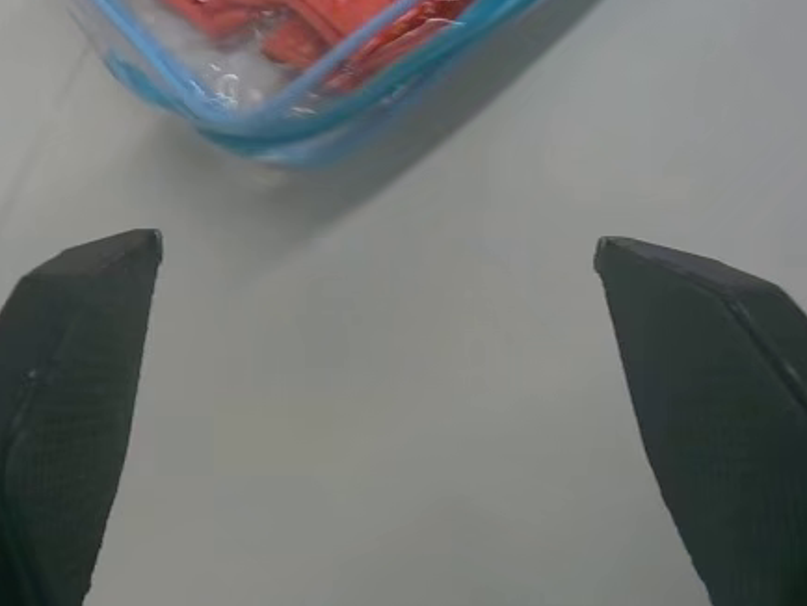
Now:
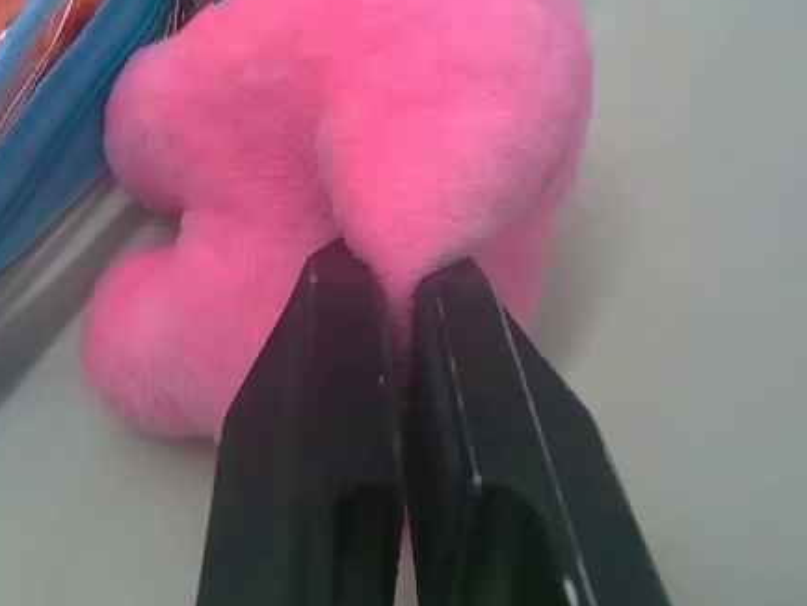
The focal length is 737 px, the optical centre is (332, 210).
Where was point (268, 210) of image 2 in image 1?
out of view
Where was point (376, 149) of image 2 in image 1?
out of view
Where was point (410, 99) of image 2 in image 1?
out of view
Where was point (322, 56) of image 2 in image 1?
out of view
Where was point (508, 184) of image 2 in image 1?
out of view
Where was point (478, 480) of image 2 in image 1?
on the gripper
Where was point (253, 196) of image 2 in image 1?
out of view
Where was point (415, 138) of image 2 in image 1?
out of view
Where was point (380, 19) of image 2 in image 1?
out of view
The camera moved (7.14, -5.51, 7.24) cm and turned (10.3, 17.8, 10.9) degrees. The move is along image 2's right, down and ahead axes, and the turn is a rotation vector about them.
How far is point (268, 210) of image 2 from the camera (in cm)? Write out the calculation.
Match in image 1: out of view, so can't triangulate
Depth ≈ 11.1 cm
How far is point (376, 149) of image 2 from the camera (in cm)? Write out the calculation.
Match in image 1: out of view, so can't triangulate
Depth ≈ 8.8 cm
